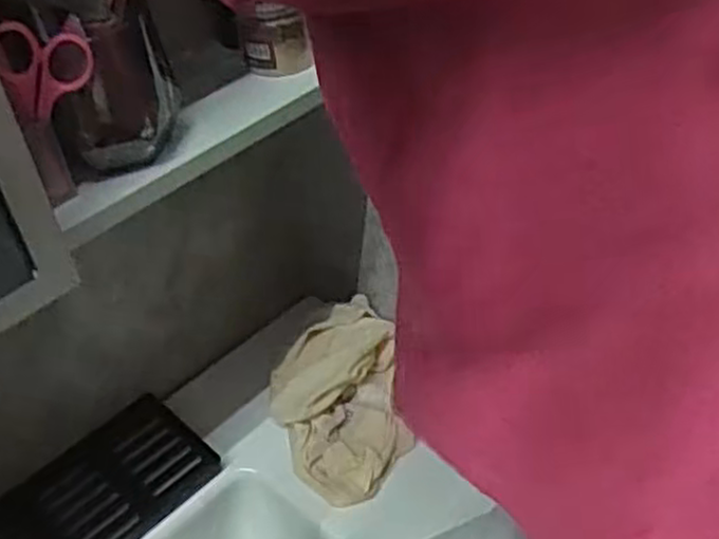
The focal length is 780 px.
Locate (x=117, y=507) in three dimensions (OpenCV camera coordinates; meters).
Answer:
(-0.204, 0.201, 0.652)

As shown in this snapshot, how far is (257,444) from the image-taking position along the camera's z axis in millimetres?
682

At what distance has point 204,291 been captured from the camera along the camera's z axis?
0.754m

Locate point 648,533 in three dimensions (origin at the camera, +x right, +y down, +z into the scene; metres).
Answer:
(0.116, 0.106, 0.320)

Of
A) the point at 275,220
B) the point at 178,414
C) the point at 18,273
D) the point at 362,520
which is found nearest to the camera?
the point at 18,273

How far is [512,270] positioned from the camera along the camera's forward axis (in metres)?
0.365

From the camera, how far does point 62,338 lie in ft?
2.116

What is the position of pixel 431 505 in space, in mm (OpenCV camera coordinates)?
(59, 192, 638)

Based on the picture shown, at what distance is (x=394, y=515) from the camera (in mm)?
635

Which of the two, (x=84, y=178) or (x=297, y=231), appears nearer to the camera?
(x=84, y=178)

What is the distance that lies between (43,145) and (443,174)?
225 millimetres

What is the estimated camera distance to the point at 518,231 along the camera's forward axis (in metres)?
0.356

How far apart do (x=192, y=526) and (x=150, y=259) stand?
0.781 feet

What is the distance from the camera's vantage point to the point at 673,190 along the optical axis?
31.0 cm

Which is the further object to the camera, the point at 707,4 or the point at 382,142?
the point at 382,142

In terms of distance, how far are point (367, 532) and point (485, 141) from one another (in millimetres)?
394

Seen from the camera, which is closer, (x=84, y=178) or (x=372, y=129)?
(x=372, y=129)

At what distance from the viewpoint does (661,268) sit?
324 millimetres

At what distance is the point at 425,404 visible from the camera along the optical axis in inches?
17.69

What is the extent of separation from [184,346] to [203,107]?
298mm

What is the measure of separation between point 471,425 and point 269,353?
15.13 inches

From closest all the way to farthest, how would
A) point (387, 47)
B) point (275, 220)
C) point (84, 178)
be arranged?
point (387, 47)
point (84, 178)
point (275, 220)

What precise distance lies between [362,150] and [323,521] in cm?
37.7
